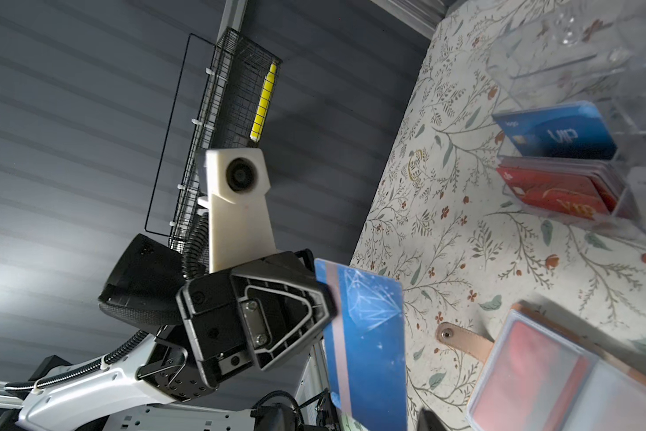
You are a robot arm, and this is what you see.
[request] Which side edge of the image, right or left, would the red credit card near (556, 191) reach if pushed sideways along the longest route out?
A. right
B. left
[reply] B
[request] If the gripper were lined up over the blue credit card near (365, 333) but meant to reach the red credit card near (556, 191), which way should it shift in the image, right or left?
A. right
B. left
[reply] A
